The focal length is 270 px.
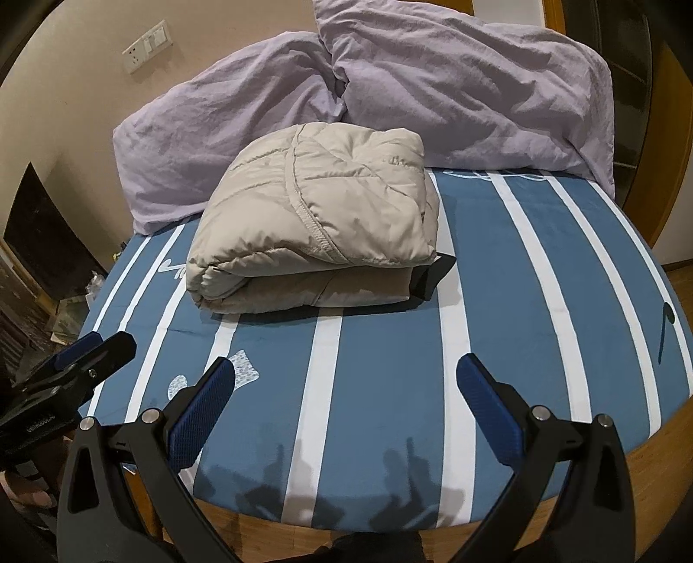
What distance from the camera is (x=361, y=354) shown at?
0.844 ft

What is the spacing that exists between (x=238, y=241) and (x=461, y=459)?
0.906 feet

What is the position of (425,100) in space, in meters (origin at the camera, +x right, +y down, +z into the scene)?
(0.130, -0.299, 0.353)

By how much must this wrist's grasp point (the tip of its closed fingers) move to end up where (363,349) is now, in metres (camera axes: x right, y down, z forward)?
(0.016, 0.031, 0.132)

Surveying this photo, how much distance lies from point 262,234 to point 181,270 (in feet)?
0.958

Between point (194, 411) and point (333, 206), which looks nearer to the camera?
point (194, 411)

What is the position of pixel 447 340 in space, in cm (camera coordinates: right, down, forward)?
(10.0, 5.8, 24.6)

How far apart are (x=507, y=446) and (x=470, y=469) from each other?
15.7 cm

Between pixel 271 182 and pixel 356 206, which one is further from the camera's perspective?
pixel 271 182

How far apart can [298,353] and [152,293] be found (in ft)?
1.092

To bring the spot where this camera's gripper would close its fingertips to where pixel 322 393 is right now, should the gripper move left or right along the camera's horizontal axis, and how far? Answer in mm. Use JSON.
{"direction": "left", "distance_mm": 24}

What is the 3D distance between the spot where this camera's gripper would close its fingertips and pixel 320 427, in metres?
0.133

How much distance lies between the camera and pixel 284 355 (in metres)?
0.273

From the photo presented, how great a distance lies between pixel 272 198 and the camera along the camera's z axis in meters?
0.247

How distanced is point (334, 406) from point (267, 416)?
0.226 feet

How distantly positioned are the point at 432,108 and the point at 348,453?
0.485 meters

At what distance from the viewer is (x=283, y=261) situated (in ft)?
0.781

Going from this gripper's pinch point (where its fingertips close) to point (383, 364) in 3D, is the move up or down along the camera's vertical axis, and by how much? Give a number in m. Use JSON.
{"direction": "down", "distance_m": 0.043}

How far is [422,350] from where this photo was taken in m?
0.246

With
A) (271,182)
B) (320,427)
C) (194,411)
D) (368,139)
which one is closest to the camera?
(194,411)

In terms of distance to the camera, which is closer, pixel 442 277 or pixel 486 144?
pixel 442 277

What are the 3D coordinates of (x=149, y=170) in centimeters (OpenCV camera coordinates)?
(-45.8, -25.8, 45.5)

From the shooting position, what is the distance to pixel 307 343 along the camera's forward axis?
27.7cm

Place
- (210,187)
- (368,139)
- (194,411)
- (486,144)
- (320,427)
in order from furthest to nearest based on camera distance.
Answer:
(210,187) > (486,144) > (368,139) > (320,427) > (194,411)

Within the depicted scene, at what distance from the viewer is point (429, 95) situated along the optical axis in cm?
34.4

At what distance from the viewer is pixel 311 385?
0.246 meters

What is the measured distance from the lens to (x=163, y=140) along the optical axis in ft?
1.370
